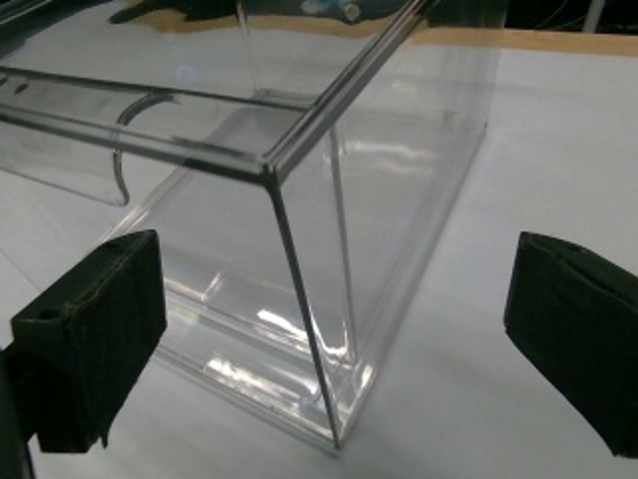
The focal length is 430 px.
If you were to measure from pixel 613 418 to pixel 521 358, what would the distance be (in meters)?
0.087

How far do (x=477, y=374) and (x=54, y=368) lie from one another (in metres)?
0.132

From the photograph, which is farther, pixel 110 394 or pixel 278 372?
pixel 278 372

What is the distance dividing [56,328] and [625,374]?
8.6cm

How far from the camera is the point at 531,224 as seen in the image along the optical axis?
0.640 ft

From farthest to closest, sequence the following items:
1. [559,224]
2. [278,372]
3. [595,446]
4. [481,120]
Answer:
[481,120]
[559,224]
[278,372]
[595,446]

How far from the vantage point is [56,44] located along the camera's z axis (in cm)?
16.0

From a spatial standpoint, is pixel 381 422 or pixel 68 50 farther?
pixel 68 50

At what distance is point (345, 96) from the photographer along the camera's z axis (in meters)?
0.072

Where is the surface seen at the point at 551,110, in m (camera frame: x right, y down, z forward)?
(0.131, -0.073, 0.251)

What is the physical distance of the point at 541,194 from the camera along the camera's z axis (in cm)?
20.7

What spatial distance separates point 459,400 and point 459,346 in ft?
0.067

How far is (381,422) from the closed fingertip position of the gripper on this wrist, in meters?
0.065

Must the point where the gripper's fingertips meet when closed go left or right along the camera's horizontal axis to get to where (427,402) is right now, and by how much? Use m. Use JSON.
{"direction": "right", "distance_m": 0.033}

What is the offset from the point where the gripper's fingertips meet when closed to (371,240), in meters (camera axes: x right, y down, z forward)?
(0.010, -0.006, 0.000)

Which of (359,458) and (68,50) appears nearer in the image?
(359,458)

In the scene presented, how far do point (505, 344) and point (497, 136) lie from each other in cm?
12.8

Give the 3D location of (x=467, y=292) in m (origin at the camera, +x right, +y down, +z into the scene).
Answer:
(0.059, 0.021, 0.175)

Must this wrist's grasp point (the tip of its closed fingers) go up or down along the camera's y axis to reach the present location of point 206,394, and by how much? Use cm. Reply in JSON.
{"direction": "down", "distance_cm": 5.1}

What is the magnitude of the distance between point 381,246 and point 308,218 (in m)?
0.056

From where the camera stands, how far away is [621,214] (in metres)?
0.193

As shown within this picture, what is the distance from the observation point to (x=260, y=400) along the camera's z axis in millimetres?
154

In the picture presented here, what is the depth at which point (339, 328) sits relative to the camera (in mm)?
102

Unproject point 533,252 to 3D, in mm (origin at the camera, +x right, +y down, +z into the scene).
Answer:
(42, 3, 87)

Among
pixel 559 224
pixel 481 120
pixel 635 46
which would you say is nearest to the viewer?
pixel 559 224

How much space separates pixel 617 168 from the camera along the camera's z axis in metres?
0.213

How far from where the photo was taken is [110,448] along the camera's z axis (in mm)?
148
